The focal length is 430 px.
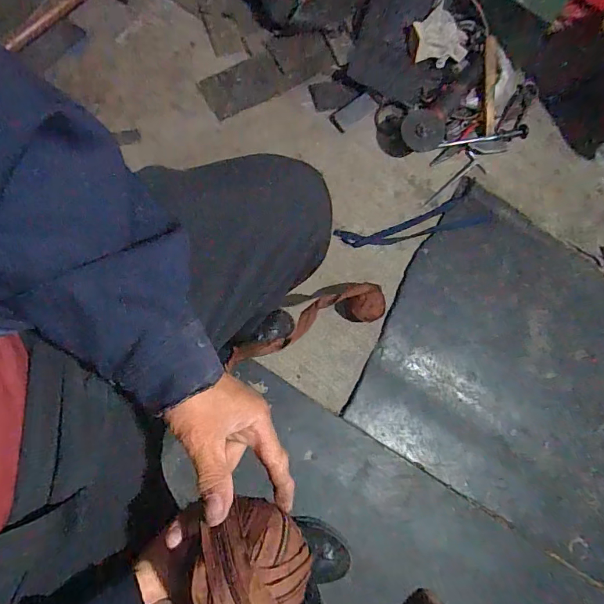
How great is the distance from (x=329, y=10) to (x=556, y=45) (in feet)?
1.551

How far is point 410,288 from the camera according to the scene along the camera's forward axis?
34.80 inches

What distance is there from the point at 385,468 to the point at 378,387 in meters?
0.151

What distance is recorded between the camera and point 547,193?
92.0 centimetres

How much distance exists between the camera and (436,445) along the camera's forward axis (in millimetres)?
821

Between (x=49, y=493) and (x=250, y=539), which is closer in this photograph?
(x=250, y=539)

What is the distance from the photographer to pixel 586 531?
79.5cm

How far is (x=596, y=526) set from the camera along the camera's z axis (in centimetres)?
79.6

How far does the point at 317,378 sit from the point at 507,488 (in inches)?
16.14

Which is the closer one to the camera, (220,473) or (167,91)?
(220,473)

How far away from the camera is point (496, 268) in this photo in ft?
2.926

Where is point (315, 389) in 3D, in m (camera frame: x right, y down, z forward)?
(0.026, 0.169, 0.830)

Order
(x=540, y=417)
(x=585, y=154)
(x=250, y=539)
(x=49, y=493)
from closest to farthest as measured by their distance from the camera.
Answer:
(x=250, y=539) → (x=49, y=493) → (x=540, y=417) → (x=585, y=154)

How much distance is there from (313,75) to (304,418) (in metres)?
0.706

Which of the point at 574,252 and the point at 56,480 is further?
the point at 574,252

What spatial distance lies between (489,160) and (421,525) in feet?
2.469

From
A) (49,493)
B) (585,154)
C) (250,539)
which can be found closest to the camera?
(250,539)

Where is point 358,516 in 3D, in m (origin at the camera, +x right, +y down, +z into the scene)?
(0.105, 0.398, 0.795)

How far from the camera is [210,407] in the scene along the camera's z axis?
0.318 metres

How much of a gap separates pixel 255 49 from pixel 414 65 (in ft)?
1.104

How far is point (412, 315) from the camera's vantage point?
876 mm

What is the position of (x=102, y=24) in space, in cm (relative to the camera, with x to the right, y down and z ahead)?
(-42.3, -58.8, 90.8)

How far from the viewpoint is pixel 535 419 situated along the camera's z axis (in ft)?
2.758
